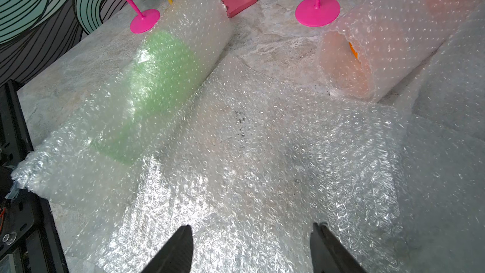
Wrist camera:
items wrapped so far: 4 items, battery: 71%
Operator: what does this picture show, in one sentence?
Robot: A gripper's view of bubble wrap laid out on a grey surface, with wrapped items and pink round pieces near the top.
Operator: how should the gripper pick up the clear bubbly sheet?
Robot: Pinch a loose edge gently and lift slowly so it doesn't slip or tear.
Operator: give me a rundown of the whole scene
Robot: A sheet of clear bubble wrap is spread over a grey surface, with rolled or folded wrap at the upper left and upper right, the left one around something green. Two bright pink round pieces sit near the top edge, and there's a dark striped pattern in the top left corner. Two dark gripper fingertips poke in at the bottom.
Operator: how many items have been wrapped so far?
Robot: 4 items
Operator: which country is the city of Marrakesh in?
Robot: Morocco
Operator: Fingertips to the bubble wrap tube @ (157, 83): how far? Report lengths in inches. Roughly is fine.
Robot: 9 inches in a straight line.
